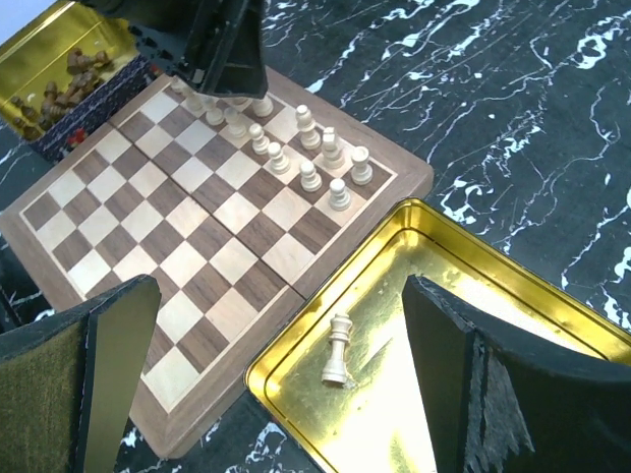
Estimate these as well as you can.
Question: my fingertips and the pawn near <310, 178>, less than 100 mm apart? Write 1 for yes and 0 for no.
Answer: 0

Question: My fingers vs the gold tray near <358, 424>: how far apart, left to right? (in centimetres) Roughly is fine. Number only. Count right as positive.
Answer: 5

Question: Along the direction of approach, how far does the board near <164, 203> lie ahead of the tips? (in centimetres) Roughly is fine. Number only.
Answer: 18

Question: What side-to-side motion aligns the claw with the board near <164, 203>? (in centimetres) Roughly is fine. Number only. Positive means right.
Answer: -11

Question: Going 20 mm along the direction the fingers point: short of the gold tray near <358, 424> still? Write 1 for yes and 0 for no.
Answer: 0

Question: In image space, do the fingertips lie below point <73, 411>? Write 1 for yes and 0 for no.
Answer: 0

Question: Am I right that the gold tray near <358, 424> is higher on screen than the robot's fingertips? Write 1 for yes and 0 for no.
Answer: 0

